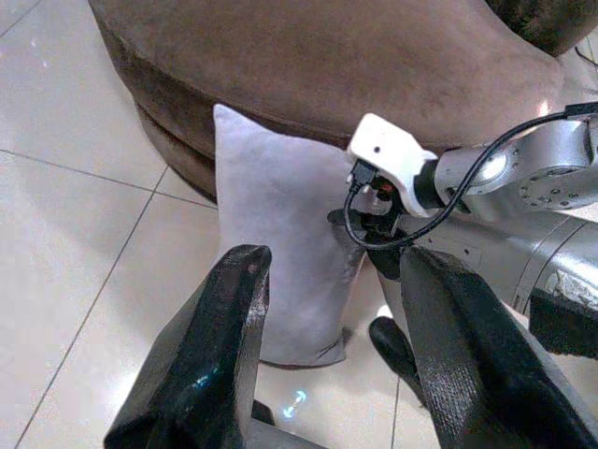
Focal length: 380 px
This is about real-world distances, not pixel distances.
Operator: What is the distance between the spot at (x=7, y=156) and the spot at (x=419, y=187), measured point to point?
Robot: 0.839 m
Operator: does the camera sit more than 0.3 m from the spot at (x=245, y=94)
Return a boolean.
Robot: true
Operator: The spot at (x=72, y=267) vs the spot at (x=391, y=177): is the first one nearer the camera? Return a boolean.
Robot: false
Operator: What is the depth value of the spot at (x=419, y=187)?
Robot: 0.329 m
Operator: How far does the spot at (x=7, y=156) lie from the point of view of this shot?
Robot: 0.771 m
